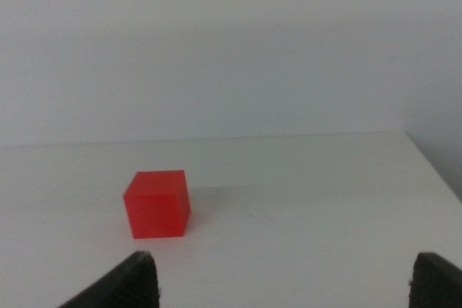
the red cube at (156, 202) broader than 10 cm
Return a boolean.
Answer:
False
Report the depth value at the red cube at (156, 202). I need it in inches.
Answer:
16.2 in
